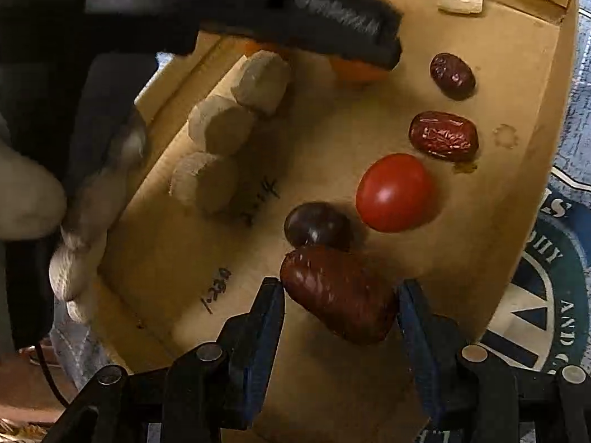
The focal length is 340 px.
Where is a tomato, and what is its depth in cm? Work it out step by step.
Position in the image: (397, 191)
Edges: (358, 212), (431, 176)
Apparent span = sqrt((431 - 358)^2 + (212 - 176)^2) = 81 px
Real span ≈ 3.2 cm
Depth = focal length * real span / apparent span = 340 * 3.2 / 81 = 13.4 cm
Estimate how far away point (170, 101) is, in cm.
19.5
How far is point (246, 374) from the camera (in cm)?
7.3
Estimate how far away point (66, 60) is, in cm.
4.4
